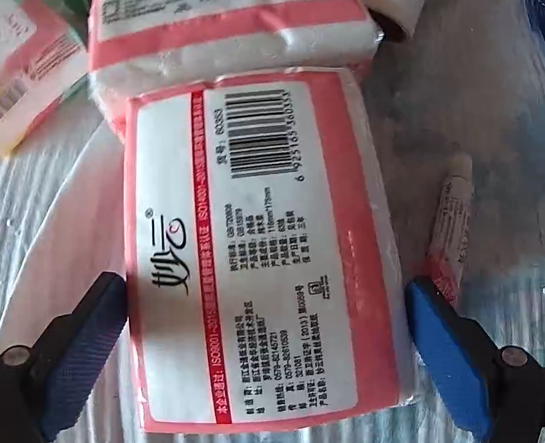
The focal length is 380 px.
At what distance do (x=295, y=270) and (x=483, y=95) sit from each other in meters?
0.153

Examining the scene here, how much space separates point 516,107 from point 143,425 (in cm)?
23.0

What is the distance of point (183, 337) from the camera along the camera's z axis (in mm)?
102

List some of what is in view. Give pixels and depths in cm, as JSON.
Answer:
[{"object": "small tissue pack", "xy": [12, 65], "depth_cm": 13.1}, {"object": "small tube", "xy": [448, 225], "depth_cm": 15.3}, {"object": "pink-and-white tissue pack", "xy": [263, 250], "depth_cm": 10.7}]

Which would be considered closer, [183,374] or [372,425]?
[183,374]

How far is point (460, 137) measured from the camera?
16.8 cm

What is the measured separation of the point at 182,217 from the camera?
0.360ft

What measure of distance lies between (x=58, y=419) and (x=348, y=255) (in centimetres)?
8.7

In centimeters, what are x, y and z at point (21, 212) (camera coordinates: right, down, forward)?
(-12.1, -0.1, 15.5)

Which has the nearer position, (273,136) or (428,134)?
(273,136)

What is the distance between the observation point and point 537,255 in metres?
0.153

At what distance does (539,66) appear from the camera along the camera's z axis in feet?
0.617

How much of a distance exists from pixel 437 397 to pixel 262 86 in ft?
0.461

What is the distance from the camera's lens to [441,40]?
18.5 centimetres

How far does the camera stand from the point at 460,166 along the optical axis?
0.163 metres

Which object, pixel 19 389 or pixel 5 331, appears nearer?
pixel 19 389

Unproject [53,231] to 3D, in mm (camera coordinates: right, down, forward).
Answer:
(-95, 7, 145)

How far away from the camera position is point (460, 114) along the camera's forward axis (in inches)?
6.75
